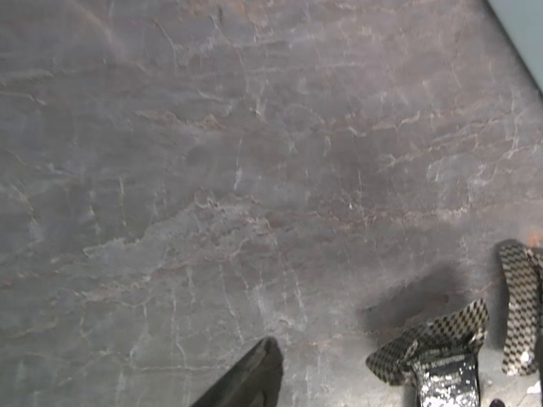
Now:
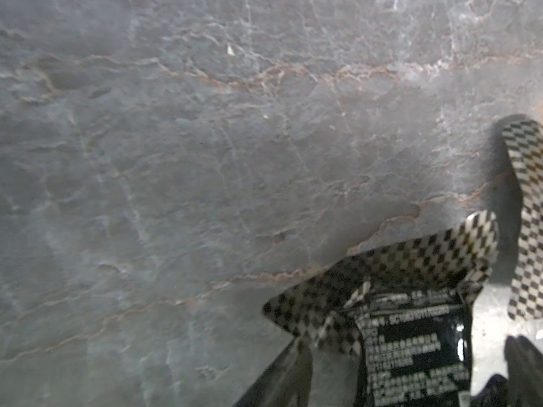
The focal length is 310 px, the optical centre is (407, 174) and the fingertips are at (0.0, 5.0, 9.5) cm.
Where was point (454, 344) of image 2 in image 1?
[468, 378]
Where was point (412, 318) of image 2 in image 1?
[444, 363]
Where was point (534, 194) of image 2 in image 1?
[517, 293]
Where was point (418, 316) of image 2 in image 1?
[447, 362]
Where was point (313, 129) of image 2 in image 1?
[390, 248]
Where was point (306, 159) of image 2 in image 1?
[385, 265]
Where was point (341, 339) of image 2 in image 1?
[404, 378]
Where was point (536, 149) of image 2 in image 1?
[520, 264]
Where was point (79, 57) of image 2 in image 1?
[282, 212]
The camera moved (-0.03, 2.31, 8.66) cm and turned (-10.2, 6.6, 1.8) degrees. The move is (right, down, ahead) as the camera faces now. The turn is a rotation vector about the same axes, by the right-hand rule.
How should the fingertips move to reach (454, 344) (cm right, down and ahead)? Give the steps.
Match in image 1: (468, 378)
Lens distortion: small, but non-square pixels can throw off triangulation
Depth by eye ≈ 9.5 cm
Right of the camera ≈ 1.5 cm
Down from the camera ≈ 4.9 cm
Offset = (right, down, depth) − fingertips = (1.5, 4.9, 9.5) − (0.0, 5.0, 9.5) = (1.5, -0.1, 0.0) cm
Would closing now pinch that exact spot? yes
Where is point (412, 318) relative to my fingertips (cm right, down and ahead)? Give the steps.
Match in image 1: (444, 363)
Lens distortion: small, but non-square pixels can throw off triangulation
Depth by eye ≈ 9.2 cm
Right of the camera ≈ 0.2 cm
Down from the camera ≈ 4.0 cm
Offset = (right, down, depth) − fingertips = (0.2, 4.0, 9.2) − (0.0, 5.0, 9.5) = (0.2, -1.0, -0.3) cm
Would closing now pinch that exact spot? maybe
